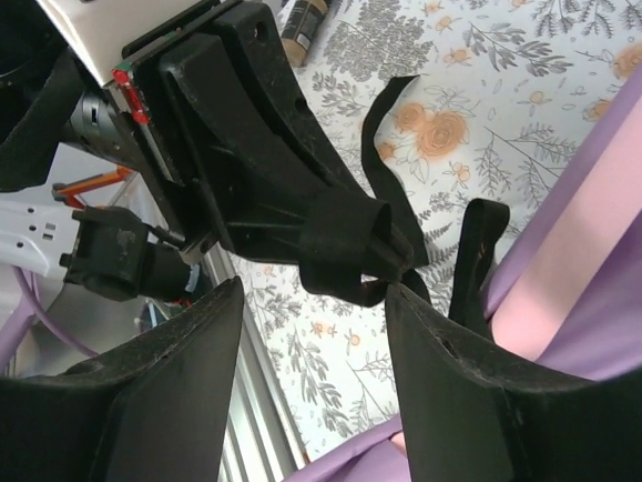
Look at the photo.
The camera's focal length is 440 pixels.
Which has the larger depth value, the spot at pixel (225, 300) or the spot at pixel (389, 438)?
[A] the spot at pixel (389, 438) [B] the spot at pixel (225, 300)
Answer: A
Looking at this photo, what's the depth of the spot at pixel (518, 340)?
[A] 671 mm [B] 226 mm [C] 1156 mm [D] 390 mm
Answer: B
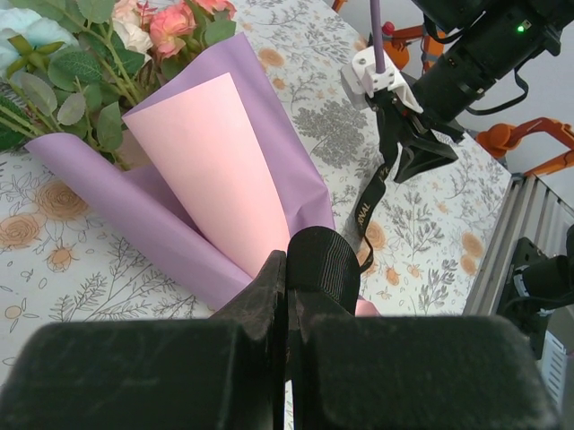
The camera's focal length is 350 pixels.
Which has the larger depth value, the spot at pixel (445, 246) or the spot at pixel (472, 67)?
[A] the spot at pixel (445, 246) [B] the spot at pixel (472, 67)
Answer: A
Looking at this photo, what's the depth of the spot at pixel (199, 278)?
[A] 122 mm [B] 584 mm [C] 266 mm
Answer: C
